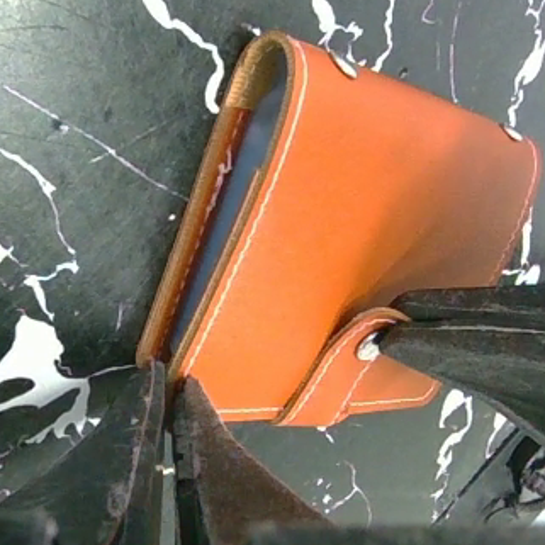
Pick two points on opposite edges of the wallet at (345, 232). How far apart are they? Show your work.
Real size ≈ 7.8 cm
Edge pixels: (272, 419), (404, 82)
Apparent size = √((404 − 272)² + (419 − 82)²) = 362 px
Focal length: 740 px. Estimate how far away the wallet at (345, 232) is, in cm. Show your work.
Distance = focal length × real size ÷ apparent size = 740 × 7.8 ÷ 362 = 15.9 cm
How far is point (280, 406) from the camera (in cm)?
17.0
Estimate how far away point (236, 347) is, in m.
0.149
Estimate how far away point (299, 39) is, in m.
0.140
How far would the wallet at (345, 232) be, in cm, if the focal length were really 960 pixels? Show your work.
Distance = focal length × real size ÷ apparent size = 960 × 7.8 ÷ 362 = 20.7 cm
